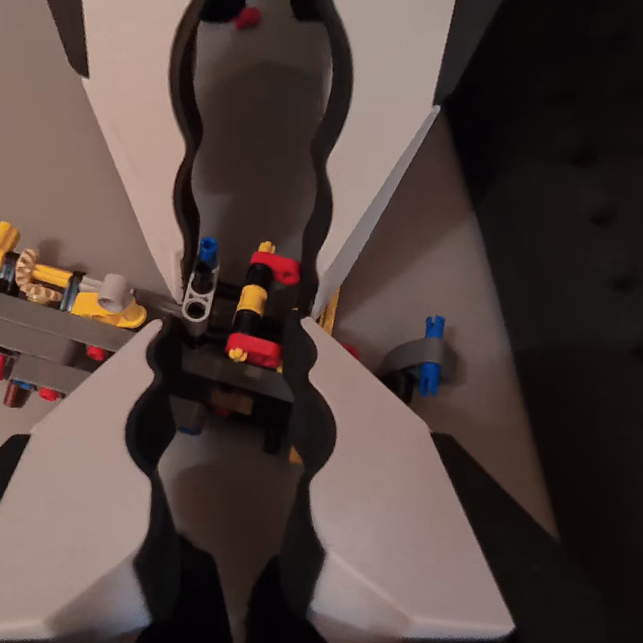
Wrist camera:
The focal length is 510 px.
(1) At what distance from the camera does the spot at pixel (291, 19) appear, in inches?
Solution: It's roughly 8.6 inches from the lens.
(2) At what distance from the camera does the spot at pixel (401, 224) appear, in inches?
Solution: It's roughly 7.5 inches from the lens.
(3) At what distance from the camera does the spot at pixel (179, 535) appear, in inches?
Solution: It's roughly 5.5 inches from the lens.
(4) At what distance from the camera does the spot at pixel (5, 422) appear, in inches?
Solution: It's roughly 5.6 inches from the lens.
